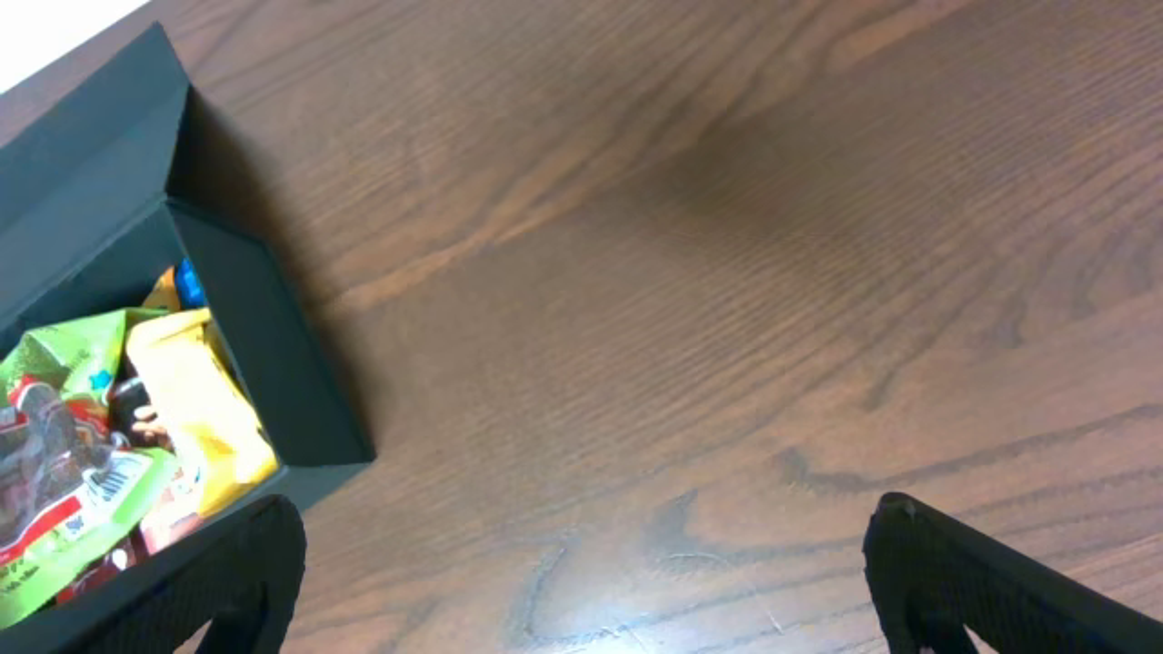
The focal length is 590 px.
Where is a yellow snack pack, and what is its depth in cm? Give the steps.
Pixel: (224, 453)
Opposite edges: (166, 423), (239, 391)
Span in pixels = √((239 − 166)² + (423 − 391)²) = 80 px
Real span ≈ 4.2 cm
Depth = focal length × real span / span in pixels = 590 × 4.2 / 80 = 31.0 cm
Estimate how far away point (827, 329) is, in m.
0.313
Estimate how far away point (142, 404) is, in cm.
32.1
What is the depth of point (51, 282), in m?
0.344
